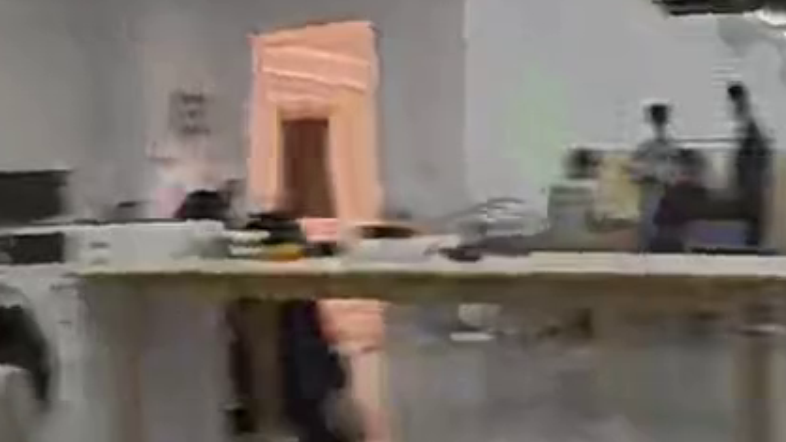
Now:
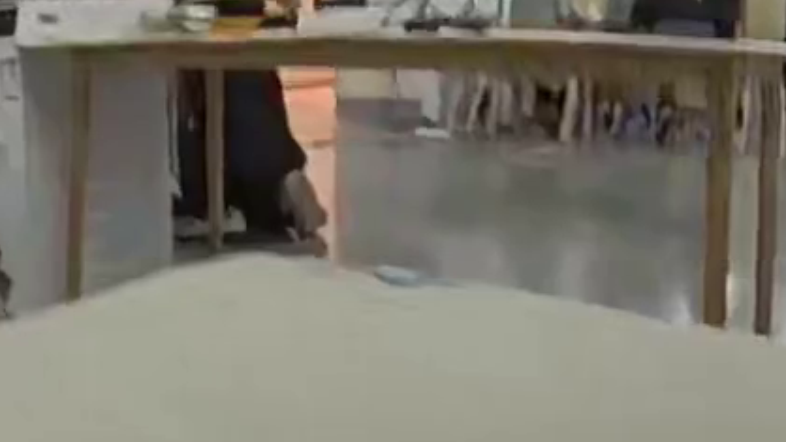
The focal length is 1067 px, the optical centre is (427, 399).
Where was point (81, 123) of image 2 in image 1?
[135, 346]
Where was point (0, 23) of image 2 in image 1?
[53, 247]
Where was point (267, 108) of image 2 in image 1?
[313, 330]
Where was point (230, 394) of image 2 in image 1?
out of view
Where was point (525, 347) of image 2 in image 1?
out of view
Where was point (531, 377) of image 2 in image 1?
out of view
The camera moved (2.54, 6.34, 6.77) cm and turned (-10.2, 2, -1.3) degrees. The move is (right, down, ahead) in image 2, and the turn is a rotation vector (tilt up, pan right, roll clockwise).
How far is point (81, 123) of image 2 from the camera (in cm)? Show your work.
Match in image 1: (135, 346)
Lens distortion: too large to triangulate
Depth ≈ 252.1 cm
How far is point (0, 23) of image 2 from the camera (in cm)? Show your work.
Match in image 1: (53, 247)
Lens distortion: too large to triangulate
Depth ≈ 247.1 cm
